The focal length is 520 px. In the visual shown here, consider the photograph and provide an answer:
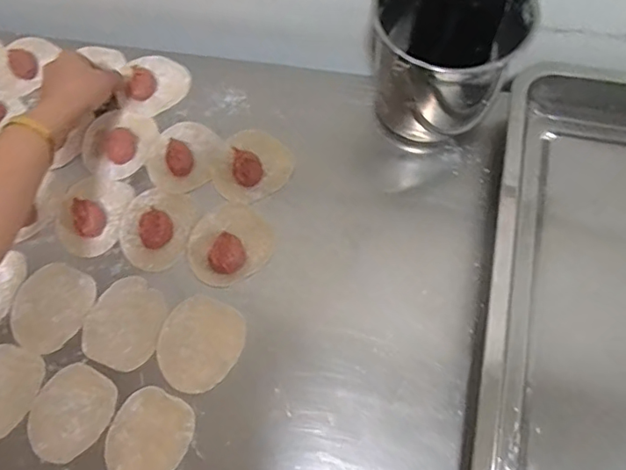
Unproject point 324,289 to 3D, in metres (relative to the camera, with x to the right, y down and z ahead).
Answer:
(0.009, 0.050, 0.494)

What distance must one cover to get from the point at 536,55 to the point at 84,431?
1.838ft

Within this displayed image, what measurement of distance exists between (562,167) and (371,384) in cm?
57.0

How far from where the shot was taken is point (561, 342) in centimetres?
95.3

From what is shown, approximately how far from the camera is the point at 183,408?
1.483 feet

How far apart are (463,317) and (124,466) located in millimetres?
320

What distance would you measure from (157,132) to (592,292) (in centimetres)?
75.4

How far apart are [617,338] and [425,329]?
0.590 m

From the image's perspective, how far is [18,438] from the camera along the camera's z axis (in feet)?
1.459

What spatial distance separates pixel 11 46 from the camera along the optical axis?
0.582 metres

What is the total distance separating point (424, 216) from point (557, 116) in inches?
6.91

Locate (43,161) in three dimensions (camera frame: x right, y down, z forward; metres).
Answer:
(-0.216, -0.059, 0.400)

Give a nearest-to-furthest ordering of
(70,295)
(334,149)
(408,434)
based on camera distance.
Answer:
1. (408,434)
2. (70,295)
3. (334,149)

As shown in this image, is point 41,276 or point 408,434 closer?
point 408,434

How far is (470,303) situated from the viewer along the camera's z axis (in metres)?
0.484

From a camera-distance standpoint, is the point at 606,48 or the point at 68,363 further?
the point at 606,48

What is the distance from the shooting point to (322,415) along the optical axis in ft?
1.485

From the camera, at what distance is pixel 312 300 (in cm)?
48.9

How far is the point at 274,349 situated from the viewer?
471 mm

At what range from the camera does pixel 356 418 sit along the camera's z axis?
1.481ft

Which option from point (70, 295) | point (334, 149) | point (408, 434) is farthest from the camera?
point (334, 149)

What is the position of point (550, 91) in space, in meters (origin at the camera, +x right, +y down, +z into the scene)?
(0.230, -0.140, 0.522)

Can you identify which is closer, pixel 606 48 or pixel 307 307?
pixel 307 307
